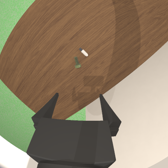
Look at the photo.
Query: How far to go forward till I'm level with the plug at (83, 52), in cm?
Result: 18.4 cm
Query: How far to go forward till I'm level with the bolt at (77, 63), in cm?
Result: 18.0 cm
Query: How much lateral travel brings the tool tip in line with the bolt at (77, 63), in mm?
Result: left: 16 mm
